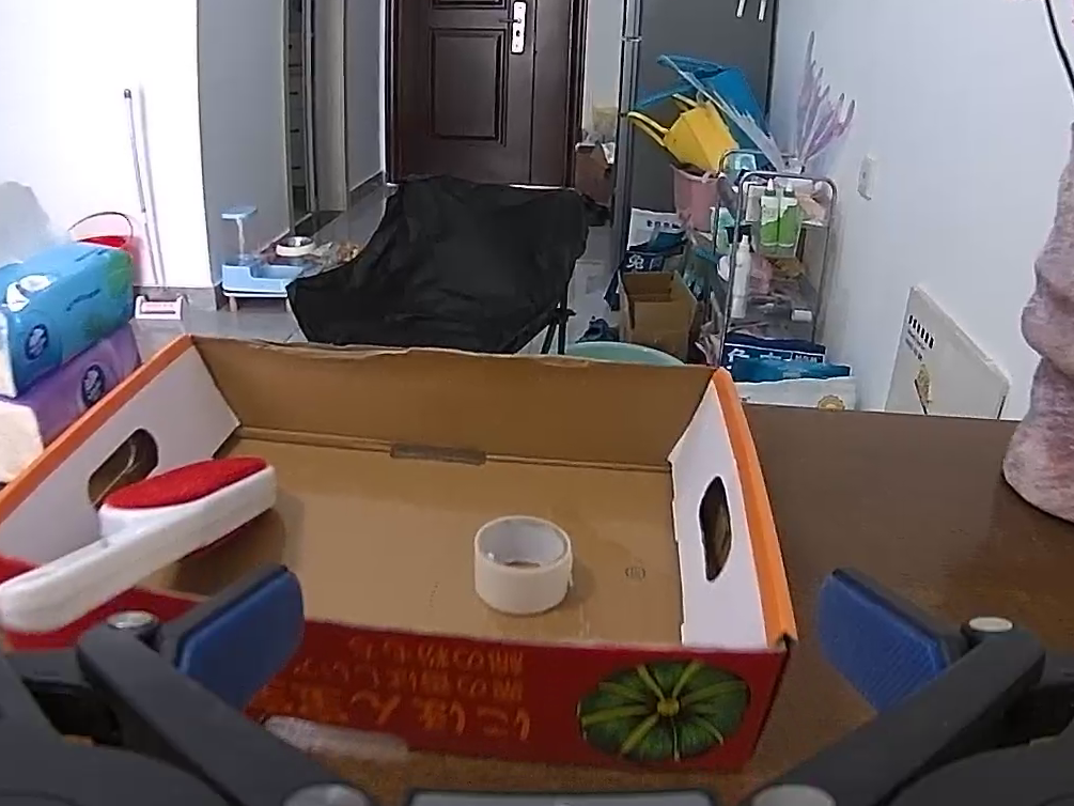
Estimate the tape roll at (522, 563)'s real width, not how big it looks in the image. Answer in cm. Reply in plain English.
For the tape roll at (522, 563), the width is 4.5 centimeters.
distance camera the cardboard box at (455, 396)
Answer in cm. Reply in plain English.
The range from the camera to the cardboard box at (455, 396) is 46.0 centimeters.
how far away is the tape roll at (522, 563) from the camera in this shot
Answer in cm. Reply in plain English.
The tape roll at (522, 563) has a depth from the camera of 37.9 centimeters.
